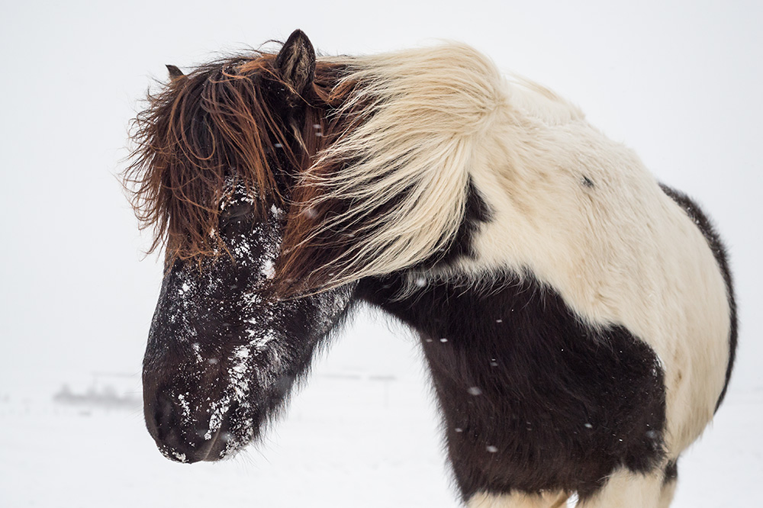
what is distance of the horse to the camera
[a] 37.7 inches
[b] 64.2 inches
a
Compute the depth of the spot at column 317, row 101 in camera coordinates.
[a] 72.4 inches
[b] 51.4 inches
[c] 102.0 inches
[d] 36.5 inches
d
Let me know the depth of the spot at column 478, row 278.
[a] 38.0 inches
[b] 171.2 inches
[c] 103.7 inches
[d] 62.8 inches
a
